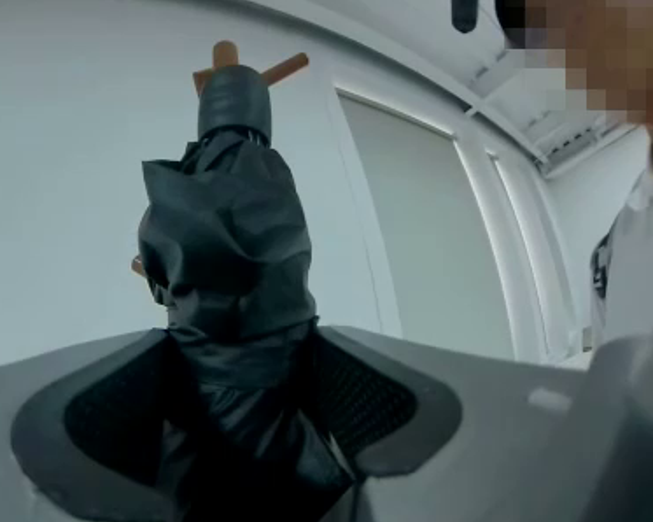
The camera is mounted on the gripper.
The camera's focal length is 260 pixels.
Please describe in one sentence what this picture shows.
A folded black umbrella is positioned between the dark jaws of a gripper, with the wooden pegs of a stand behind it and a white-walled room in the background.

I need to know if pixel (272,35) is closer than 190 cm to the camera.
yep

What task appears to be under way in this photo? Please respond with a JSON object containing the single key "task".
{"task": "handling a folded umbrella near a wooden stand with pegs"}

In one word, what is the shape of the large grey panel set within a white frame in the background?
Rectangular

